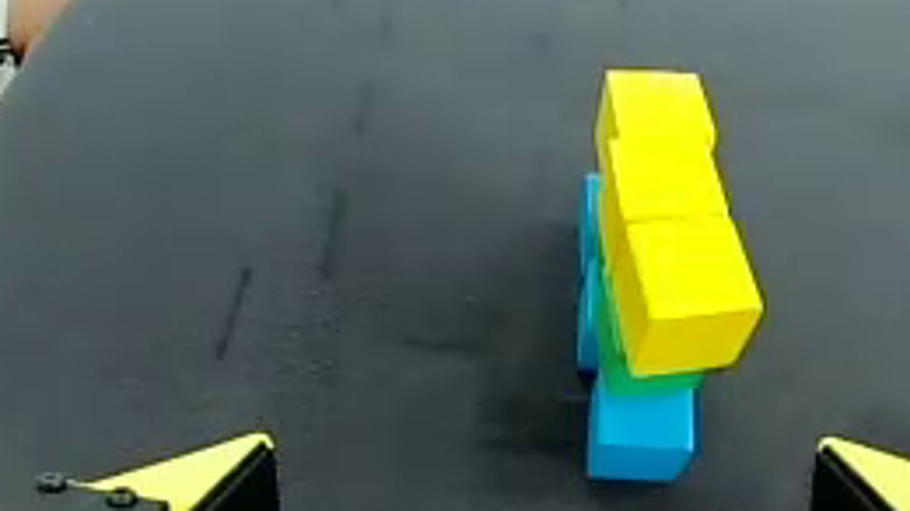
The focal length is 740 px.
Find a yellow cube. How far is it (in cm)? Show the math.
Location: (642, 103)
Edges: (600, 119), (708, 119)
Size in pixels = 708 − 600 = 108 px
Real size ≈ 3.4 cm
Depth = focal length × real size / size in pixels = 740 × 3.4 / 108 = 23.3 cm
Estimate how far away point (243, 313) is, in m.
0.263
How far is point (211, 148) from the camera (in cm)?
31.9
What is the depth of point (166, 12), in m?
0.386
